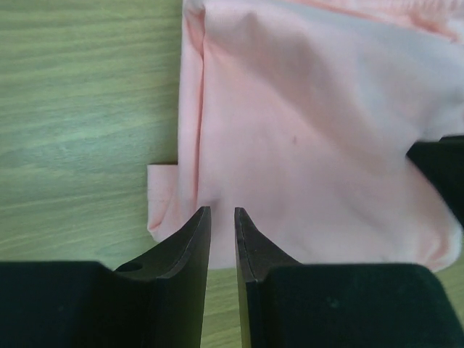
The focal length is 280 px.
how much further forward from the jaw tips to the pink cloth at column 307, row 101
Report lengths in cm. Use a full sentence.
Moving straight along its axis, the tool tip reaches the level of the pink cloth at column 307, row 101 after 7.7 centimeters.

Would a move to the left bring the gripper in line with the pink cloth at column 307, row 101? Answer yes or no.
no

